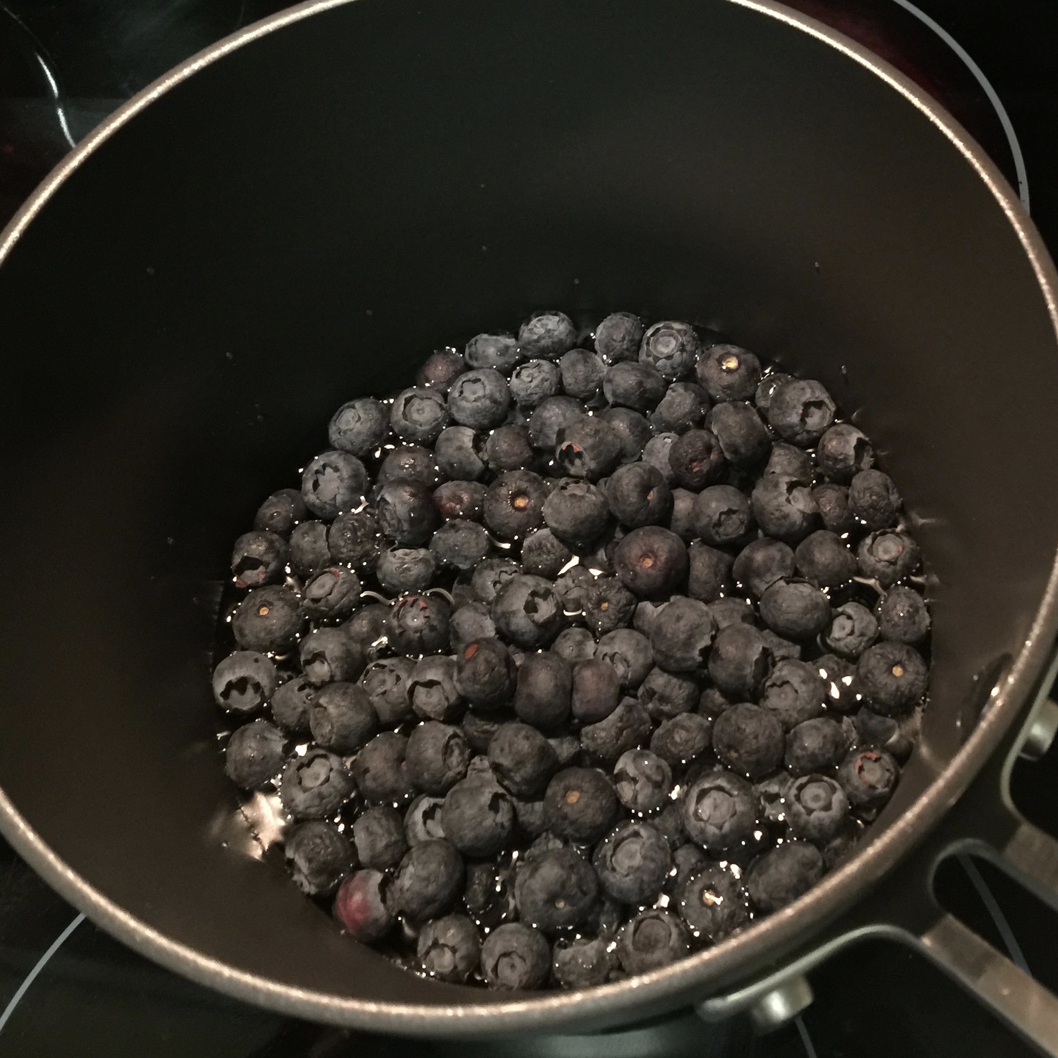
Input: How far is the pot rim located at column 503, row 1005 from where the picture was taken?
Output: 228 millimeters
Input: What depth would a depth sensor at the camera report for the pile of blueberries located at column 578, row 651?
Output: 342 millimeters
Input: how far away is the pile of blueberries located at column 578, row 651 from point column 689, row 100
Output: 118 millimeters
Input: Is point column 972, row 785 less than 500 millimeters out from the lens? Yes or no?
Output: yes
